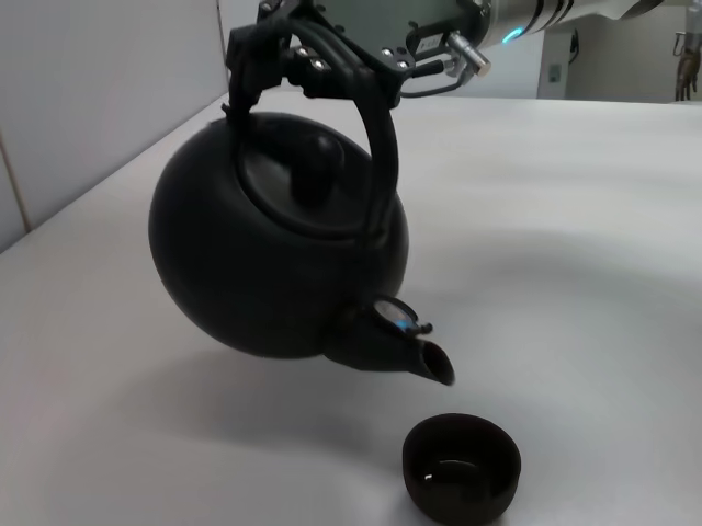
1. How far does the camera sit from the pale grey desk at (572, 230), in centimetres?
It's about 52.6 centimeters away.
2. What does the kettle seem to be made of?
It seems to be made of metal with a matte black finish.
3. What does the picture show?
A black kettle held by a robot gripper is tilted over a small dark cup on a pale table.
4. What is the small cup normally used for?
It is normally used for drinking, such as sipping tea.
